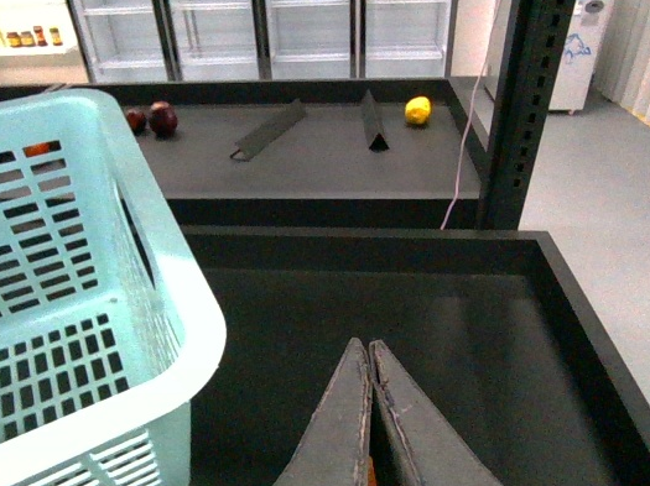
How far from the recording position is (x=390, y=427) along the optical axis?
7.5cm

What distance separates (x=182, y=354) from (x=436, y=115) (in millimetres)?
1299

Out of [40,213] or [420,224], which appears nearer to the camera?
[40,213]

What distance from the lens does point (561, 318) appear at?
64.9cm

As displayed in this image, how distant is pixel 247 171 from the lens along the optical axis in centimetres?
110.0

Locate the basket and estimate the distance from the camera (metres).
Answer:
[196,317], 0.207 metres

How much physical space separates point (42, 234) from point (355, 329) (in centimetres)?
42.9

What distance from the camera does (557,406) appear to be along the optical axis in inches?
22.86

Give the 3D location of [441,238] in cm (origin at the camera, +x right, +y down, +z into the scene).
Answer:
(18.1, -0.8, 77.0)

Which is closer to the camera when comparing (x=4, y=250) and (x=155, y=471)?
(x=155, y=471)

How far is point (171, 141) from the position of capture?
1.261m

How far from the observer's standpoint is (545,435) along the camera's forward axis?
0.547 meters

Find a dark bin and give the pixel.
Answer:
(524, 354)

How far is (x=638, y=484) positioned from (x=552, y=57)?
509mm

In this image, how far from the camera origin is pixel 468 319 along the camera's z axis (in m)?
0.710

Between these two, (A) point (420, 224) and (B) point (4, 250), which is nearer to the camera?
(B) point (4, 250)

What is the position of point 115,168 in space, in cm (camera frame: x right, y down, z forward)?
(-12.9, -4.6, 30.3)

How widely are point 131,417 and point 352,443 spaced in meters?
0.132

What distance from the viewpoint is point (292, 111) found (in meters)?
1.384
